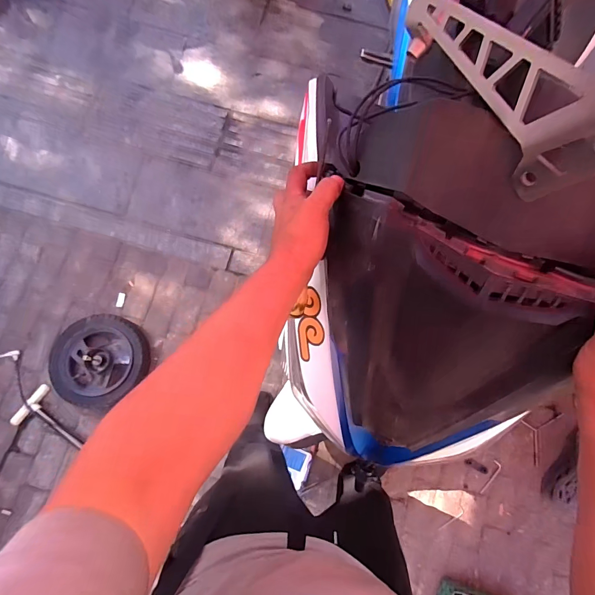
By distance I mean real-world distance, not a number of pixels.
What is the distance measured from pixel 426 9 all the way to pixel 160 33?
1919 mm

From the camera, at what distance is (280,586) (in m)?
0.318

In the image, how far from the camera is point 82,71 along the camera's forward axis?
188.1 cm

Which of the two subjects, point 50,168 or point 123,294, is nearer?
point 123,294

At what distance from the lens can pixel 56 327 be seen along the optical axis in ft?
5.011

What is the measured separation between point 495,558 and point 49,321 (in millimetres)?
2050

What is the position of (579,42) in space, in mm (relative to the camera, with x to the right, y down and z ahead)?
(689, -613, 857)

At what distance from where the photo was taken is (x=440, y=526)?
1314mm

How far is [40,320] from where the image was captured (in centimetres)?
153.4

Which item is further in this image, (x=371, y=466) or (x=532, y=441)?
(x=532, y=441)

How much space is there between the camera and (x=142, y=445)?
265 millimetres

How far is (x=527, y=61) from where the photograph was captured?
0.956 ft

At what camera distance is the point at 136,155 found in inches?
67.21

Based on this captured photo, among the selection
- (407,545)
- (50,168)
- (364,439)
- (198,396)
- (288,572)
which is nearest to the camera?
(198,396)

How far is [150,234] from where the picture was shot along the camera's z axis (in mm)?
1611

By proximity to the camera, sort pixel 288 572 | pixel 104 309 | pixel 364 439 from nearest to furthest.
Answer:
pixel 288 572 < pixel 364 439 < pixel 104 309

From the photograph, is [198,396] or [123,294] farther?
[123,294]

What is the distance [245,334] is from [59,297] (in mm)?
1540

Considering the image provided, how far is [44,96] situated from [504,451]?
260.6 centimetres

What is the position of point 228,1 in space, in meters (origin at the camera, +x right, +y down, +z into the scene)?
(-0.317, -1.407, 1.852)

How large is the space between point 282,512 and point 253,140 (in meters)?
1.566

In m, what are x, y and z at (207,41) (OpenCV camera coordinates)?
(-0.415, -1.201, 1.820)

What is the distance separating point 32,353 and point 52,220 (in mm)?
586
